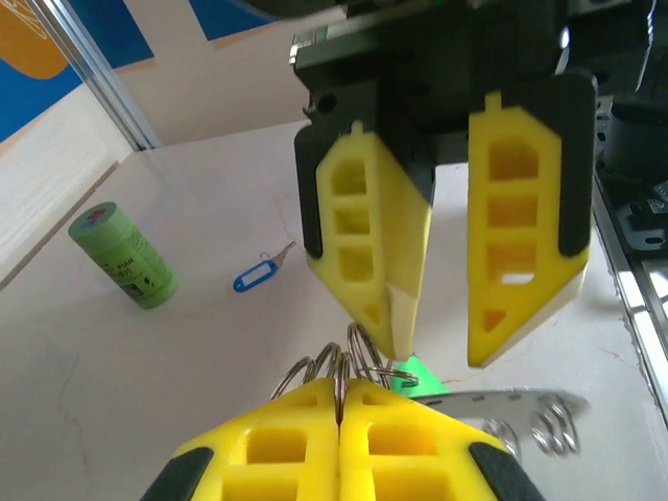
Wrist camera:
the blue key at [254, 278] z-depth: 0.41 m
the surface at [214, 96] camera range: 0.74 m
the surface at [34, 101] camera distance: 0.65 m
